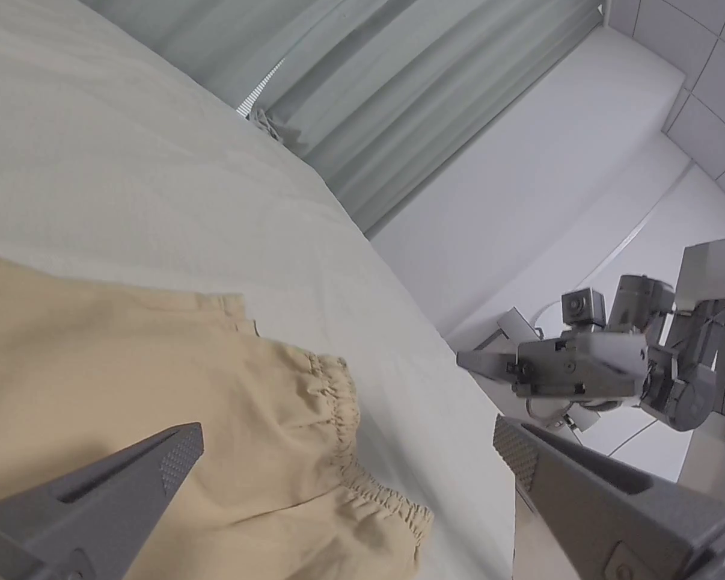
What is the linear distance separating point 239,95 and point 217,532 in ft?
4.28

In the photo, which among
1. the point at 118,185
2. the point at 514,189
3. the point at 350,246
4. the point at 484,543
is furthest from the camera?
the point at 514,189

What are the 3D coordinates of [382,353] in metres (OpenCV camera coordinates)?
(0.031, 0.101, 0.493)

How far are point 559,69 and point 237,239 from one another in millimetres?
2657

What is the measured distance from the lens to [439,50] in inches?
49.55

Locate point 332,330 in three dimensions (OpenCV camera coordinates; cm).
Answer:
(-3.9, 5.3, 41.1)

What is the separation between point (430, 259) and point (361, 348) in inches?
69.38

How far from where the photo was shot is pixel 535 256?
208.2cm

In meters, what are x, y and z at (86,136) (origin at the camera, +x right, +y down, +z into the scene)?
(-0.284, -0.155, 0.226)

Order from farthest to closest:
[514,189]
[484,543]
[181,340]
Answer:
[514,189]
[484,543]
[181,340]

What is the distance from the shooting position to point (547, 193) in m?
1.89

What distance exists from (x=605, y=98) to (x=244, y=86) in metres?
2.41

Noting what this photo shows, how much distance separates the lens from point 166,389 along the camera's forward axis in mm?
140

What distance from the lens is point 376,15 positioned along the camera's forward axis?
38.66 inches

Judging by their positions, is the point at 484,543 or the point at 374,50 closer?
the point at 484,543

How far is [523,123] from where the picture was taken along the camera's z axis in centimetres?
188.2

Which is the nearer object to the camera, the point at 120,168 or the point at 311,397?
the point at 311,397

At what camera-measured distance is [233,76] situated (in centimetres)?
93.1

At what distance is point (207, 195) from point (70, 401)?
34.2 centimetres

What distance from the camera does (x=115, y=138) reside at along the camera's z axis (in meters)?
0.27

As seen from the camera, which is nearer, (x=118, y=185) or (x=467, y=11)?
(x=118, y=185)

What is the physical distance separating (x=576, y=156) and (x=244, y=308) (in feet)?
7.87

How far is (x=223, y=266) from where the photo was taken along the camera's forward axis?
12.02 inches
